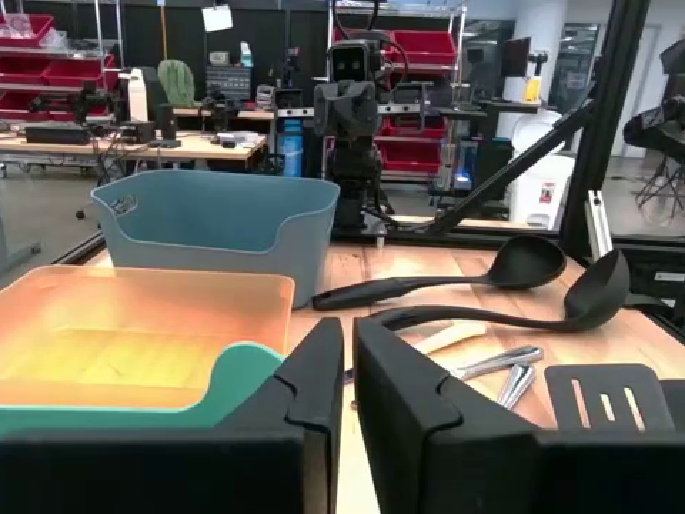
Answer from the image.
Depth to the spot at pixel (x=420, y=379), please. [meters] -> 0.074 m
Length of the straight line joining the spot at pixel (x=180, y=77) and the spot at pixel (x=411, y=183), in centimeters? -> 209.1 cm
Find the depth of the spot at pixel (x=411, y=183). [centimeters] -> 412.0 cm
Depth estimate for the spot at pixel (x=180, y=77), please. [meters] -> 3.459 m
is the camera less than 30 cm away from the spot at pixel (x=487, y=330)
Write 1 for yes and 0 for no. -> 0
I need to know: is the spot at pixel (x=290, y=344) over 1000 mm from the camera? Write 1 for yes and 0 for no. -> 0
